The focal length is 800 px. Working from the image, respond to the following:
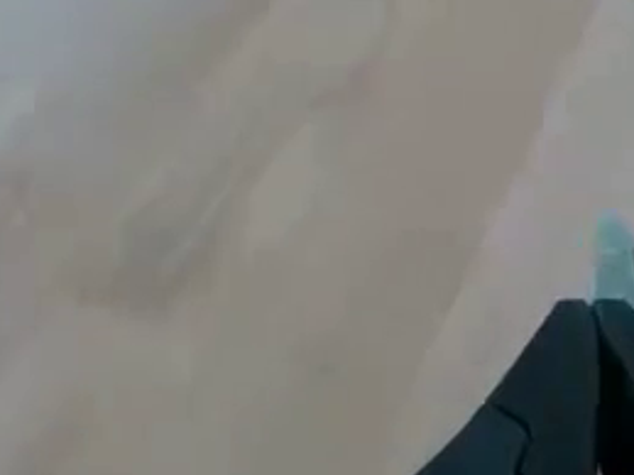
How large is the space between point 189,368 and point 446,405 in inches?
2.42

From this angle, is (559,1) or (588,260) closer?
(588,260)

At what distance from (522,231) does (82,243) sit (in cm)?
11.4

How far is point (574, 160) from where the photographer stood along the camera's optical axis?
7.53 inches

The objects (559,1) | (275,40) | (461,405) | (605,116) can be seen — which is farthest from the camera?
(275,40)

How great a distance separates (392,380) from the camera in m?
0.180

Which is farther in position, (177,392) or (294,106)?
(294,106)

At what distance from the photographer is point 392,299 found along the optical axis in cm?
18.9

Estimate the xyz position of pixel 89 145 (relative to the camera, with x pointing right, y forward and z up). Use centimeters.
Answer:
(-6.1, 24.0, 2.6)

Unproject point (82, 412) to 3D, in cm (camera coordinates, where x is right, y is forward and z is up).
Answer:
(-5.1, 20.1, -3.9)

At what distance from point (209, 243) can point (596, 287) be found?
9.8cm

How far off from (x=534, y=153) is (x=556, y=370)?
125 mm

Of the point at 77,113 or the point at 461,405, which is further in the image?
the point at 77,113

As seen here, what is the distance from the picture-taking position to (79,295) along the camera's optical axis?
217 mm

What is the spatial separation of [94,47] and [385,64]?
9.3 cm

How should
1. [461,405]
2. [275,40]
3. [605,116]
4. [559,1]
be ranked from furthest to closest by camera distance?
[275,40], [559,1], [605,116], [461,405]

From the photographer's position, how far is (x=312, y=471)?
6.94 inches

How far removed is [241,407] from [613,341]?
117 millimetres

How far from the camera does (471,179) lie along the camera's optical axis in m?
0.198

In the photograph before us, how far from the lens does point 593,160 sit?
0.189m

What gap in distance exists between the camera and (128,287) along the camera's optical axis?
21.3cm

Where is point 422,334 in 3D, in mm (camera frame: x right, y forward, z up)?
(24, 183, -22)

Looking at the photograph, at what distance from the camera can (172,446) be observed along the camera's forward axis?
0.189 metres
